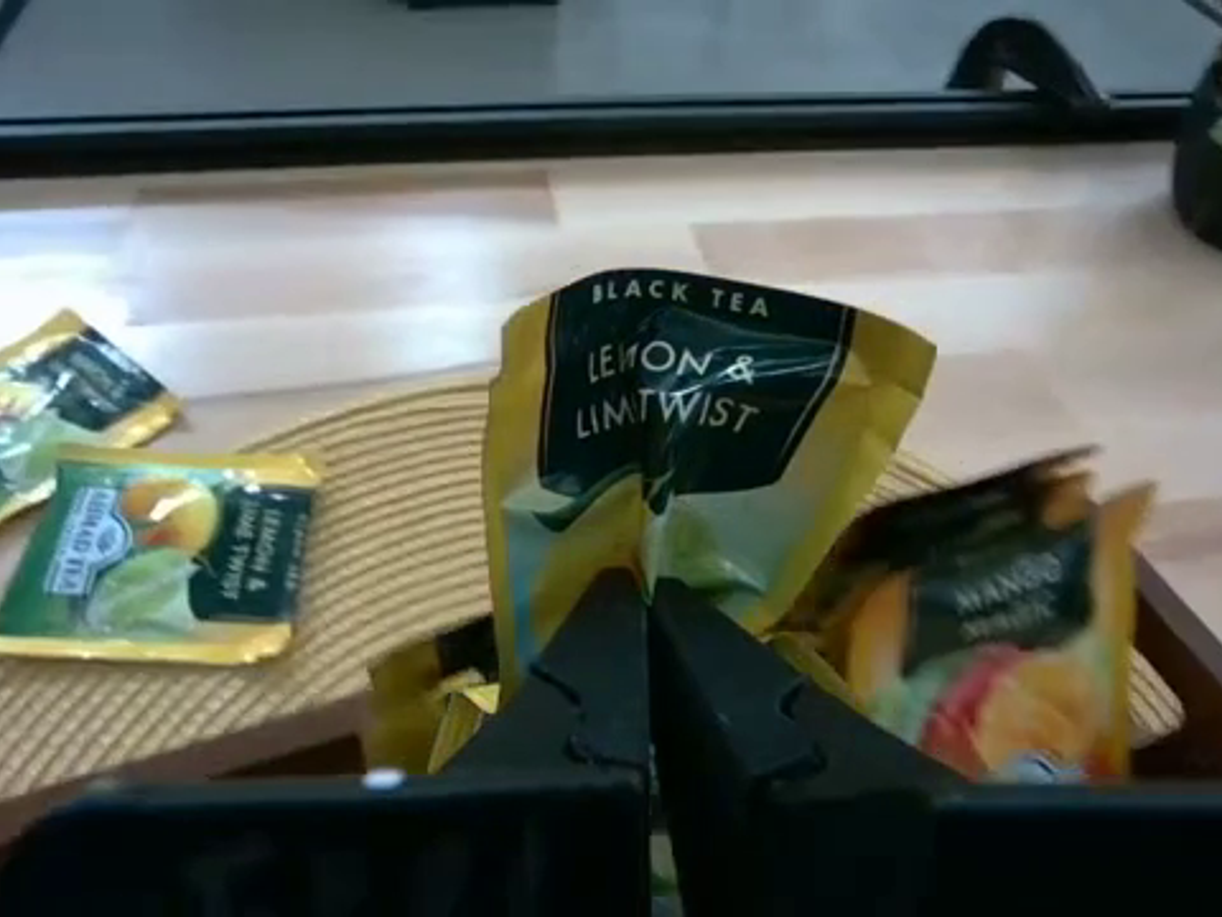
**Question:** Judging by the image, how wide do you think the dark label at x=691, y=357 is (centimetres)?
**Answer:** Somewhere near 3.3 cm.

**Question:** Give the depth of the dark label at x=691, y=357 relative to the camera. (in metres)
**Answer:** 0.098 m, roughly.

